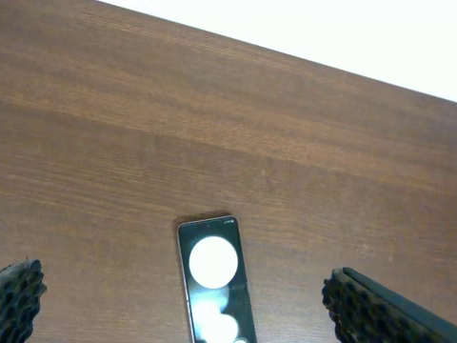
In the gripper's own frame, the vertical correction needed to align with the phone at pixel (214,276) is 7.3 inches down.
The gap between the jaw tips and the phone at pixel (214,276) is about 10.5 inches.
